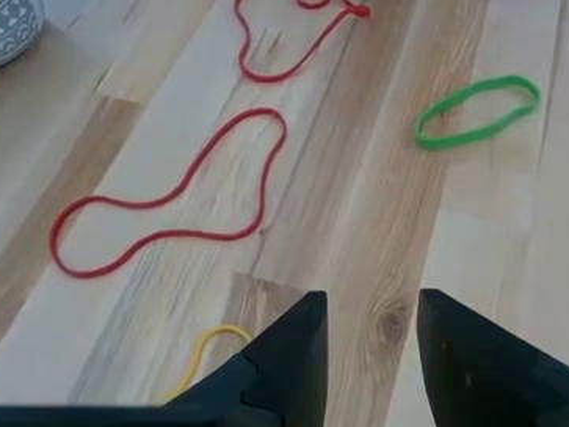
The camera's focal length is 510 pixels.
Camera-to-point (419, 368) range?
8.1 inches
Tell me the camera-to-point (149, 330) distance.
9.2 inches
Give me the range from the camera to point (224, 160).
10.9 inches
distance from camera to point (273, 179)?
10.5 inches
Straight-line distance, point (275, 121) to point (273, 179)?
1.5 inches
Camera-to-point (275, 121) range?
11.3 inches
